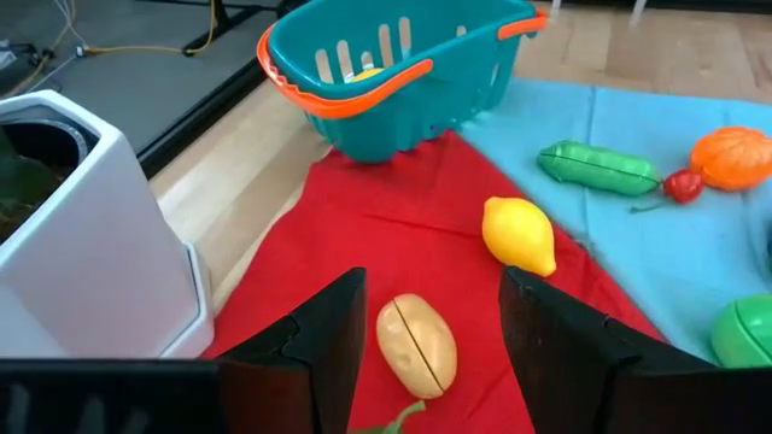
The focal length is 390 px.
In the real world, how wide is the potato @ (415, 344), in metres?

around 0.036 metres

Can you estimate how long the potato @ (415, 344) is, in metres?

around 0.052 metres

